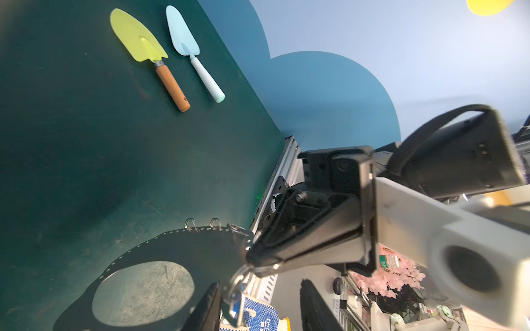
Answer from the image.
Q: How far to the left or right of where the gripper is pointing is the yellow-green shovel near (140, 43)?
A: Probably 21.2 centimetres to the left.
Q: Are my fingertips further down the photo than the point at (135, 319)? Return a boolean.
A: False.
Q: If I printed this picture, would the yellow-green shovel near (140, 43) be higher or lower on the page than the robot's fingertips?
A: In the picture, the yellow-green shovel near (140, 43) appears higher than the robot's fingertips.
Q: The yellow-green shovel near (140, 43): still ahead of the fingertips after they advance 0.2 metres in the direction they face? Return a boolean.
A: true
